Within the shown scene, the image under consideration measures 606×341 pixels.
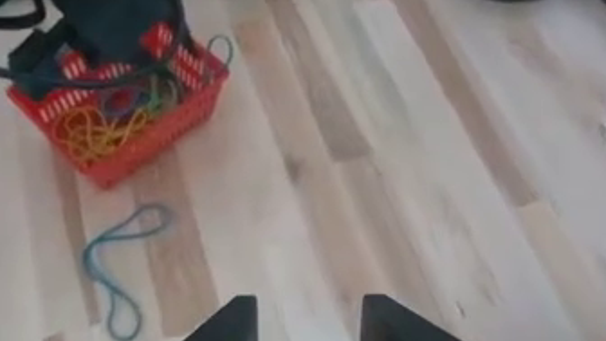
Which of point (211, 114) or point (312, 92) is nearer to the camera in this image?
point (211, 114)

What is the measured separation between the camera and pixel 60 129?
0.515m

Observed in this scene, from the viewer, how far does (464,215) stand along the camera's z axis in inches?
20.23

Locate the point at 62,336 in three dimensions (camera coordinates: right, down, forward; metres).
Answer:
(-0.181, 0.124, 0.417)

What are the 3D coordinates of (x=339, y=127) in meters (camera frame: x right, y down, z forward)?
(0.032, -0.039, 0.551)

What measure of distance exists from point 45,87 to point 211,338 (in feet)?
1.186

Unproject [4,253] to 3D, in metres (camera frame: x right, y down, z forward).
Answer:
(-0.240, 0.066, 0.447)

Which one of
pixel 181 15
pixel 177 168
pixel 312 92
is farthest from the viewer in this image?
pixel 312 92

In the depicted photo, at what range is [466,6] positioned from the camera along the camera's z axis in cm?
65.4

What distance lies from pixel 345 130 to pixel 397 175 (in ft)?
0.211

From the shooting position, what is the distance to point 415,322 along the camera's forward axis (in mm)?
93

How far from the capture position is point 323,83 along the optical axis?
57.6 cm

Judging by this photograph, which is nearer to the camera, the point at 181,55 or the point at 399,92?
the point at 181,55

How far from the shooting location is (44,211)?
0.470 meters

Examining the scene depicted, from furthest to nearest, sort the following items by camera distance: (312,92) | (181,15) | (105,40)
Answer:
1. (312,92)
2. (181,15)
3. (105,40)

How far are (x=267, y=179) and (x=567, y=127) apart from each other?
0.292 meters

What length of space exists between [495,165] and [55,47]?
383 millimetres

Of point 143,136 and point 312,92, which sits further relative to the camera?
point 312,92

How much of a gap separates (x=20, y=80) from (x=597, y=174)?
490 millimetres

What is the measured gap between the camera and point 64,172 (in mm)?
492

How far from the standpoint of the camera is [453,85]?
1.943ft

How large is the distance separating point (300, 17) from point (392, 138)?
0.170 metres

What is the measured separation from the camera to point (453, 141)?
556 millimetres
